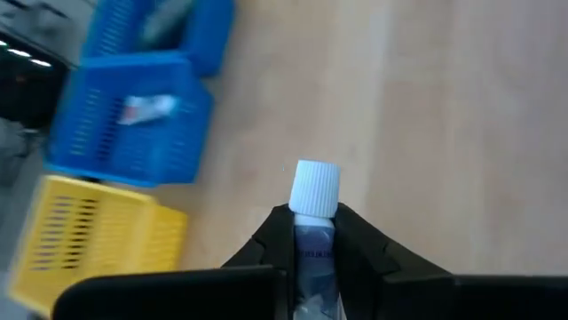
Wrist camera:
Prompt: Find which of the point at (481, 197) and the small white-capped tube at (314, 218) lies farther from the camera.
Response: The point at (481, 197), by depth.

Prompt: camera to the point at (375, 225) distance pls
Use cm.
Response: Estimated at 20.7 cm.

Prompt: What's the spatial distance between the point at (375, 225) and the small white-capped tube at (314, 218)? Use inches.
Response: Somewhere around 5.2 in.

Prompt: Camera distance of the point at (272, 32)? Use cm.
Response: About 28.6 cm.

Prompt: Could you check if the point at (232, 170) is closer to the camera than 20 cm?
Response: No.

